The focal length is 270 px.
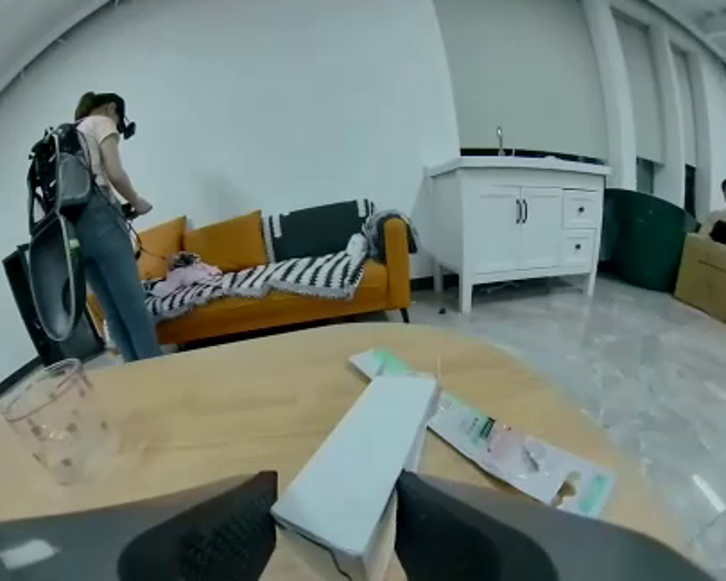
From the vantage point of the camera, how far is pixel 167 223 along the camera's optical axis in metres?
1.552

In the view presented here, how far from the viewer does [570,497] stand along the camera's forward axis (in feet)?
0.343

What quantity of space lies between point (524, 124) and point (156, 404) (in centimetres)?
258.3

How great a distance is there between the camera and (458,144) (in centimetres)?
169.1

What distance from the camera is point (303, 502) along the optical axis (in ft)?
0.238

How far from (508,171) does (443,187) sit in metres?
0.355

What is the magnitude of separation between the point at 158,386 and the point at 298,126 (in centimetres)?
174.2

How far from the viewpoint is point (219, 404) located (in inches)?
9.05

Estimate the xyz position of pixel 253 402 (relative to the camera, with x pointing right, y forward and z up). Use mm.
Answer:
(-104, 230, -104)

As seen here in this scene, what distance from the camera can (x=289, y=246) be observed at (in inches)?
65.84

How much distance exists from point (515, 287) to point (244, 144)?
1.997 meters

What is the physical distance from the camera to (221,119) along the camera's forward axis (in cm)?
151.3

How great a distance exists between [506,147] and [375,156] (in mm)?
1035

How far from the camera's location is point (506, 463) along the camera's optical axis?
0.138 meters

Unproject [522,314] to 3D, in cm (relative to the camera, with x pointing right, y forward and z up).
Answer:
(86.5, 138.0, -10.6)

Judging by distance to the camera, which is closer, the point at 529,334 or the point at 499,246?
the point at 529,334

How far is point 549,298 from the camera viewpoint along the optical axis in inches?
61.36

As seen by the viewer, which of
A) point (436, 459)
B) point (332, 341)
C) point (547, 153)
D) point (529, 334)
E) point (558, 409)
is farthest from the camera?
point (547, 153)

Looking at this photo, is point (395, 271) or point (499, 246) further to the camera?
point (499, 246)

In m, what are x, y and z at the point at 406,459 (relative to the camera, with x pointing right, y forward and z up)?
(0.017, 0.088, -0.062)

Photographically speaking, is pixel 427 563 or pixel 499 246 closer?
pixel 427 563

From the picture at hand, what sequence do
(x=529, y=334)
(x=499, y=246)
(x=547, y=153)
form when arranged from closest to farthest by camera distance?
1. (x=529, y=334)
2. (x=499, y=246)
3. (x=547, y=153)
